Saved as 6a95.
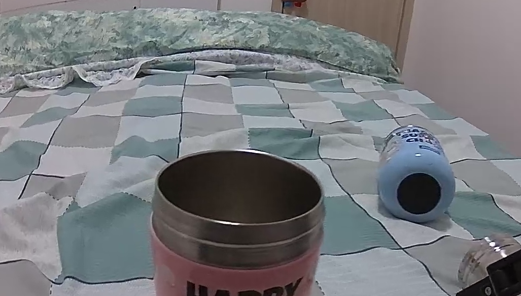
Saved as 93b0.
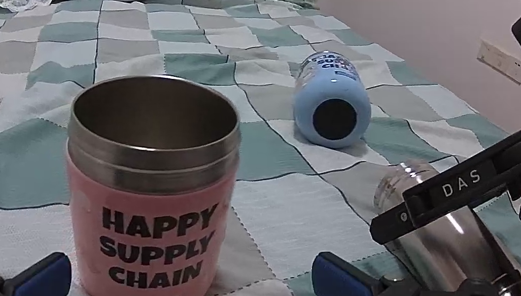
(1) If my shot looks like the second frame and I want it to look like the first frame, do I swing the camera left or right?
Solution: left
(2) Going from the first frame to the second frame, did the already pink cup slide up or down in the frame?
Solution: up
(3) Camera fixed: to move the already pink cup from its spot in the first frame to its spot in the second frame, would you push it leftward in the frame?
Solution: yes
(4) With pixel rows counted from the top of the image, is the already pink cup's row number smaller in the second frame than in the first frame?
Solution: yes
